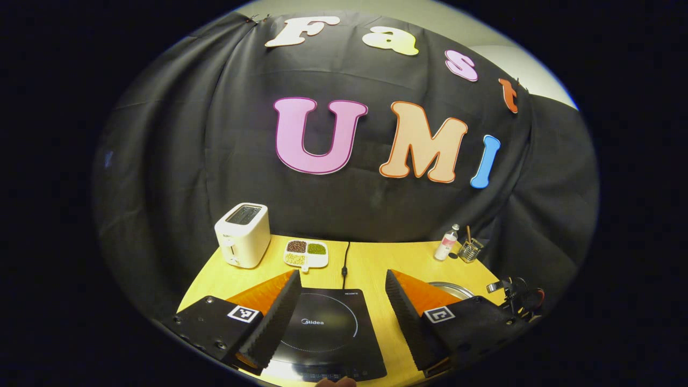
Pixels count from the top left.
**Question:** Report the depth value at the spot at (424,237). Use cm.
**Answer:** about 77.4 cm

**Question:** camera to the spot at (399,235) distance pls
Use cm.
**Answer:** about 74.3 cm

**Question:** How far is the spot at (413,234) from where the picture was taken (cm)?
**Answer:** about 75.1 cm

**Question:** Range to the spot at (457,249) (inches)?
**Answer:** about 29.2 in

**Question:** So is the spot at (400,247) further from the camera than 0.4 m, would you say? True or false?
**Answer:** true

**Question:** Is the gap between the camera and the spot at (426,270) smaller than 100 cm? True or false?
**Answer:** true

